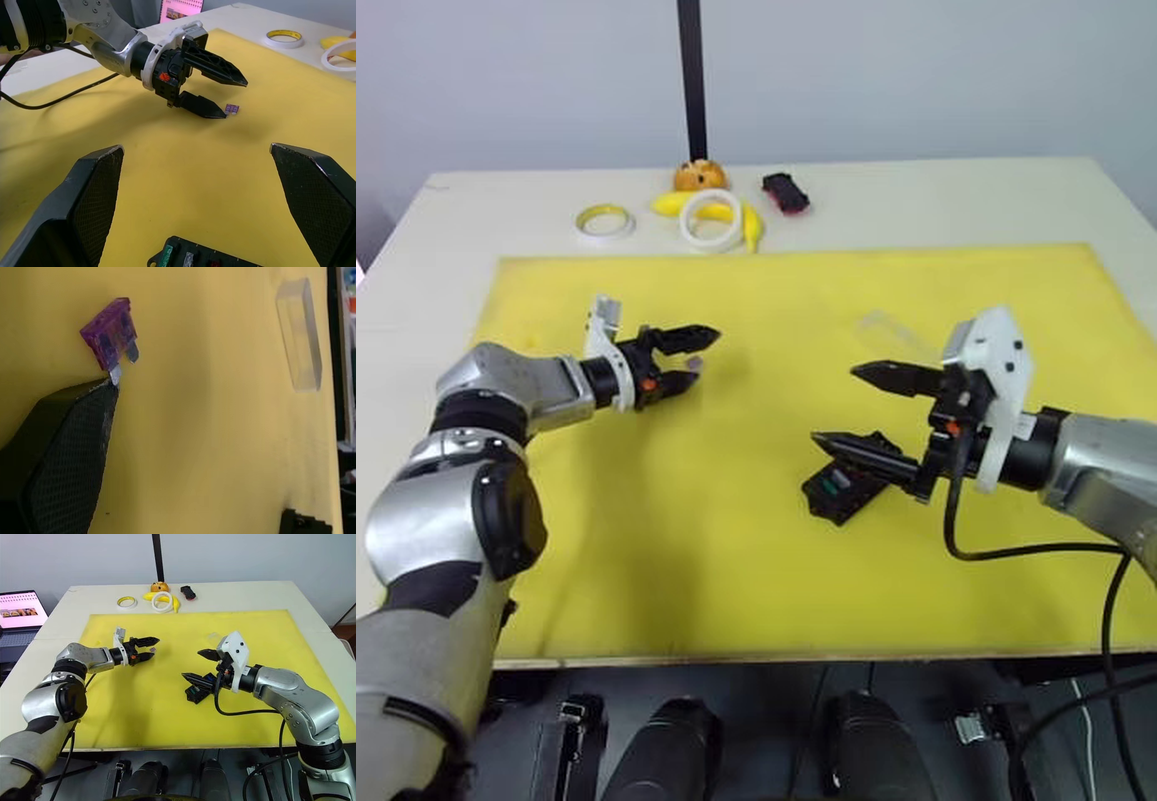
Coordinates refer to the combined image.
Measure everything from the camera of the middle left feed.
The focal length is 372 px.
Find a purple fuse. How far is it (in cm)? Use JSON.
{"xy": [110, 334], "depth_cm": 9.6}
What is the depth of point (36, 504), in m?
0.058
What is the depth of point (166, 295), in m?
0.129
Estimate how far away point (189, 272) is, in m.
0.146
